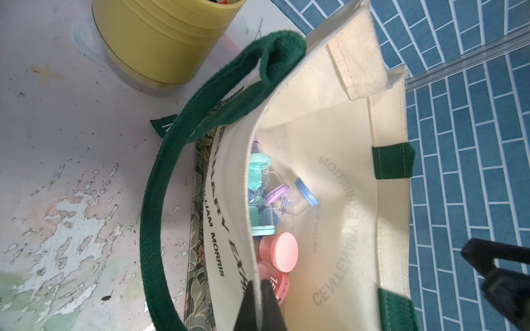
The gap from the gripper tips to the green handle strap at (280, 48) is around 4in.
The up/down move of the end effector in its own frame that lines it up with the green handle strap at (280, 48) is 4in up.
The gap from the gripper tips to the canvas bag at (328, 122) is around 7in.
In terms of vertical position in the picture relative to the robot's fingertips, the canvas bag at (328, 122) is further up.
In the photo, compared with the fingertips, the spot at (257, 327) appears lower.
